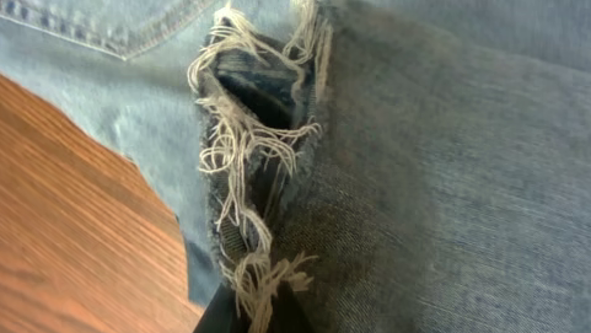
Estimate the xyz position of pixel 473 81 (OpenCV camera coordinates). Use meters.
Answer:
(0.063, -0.031, 0.148)

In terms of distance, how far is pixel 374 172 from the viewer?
0.512ft

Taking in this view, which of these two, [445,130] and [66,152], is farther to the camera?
[66,152]

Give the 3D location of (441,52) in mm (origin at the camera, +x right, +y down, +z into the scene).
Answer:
(53, -42, 148)

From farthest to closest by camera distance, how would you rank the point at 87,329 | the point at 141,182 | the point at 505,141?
1. the point at 87,329
2. the point at 141,182
3. the point at 505,141

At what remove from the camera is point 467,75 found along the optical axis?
0.15 metres

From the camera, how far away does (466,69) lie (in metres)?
0.15

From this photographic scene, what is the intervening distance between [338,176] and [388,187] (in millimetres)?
19

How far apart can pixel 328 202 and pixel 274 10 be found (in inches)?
3.15

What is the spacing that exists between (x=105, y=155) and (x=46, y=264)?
92 millimetres

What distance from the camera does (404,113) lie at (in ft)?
0.50

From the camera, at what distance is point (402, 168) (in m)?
0.15

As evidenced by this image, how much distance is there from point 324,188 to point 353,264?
0.03 m

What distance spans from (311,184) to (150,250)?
0.13 metres

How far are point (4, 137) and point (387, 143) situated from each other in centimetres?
23.8

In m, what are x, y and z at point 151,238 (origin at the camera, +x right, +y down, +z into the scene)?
(-0.086, 0.043, 0.231)

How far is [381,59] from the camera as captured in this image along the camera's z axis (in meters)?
0.15

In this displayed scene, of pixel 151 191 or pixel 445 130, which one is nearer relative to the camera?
pixel 445 130

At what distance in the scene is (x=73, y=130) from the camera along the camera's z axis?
0.23 metres

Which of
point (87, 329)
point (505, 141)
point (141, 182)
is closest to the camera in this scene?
point (505, 141)

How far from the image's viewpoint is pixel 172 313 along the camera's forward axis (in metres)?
0.24

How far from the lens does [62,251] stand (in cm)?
24.6

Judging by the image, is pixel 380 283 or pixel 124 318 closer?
pixel 380 283
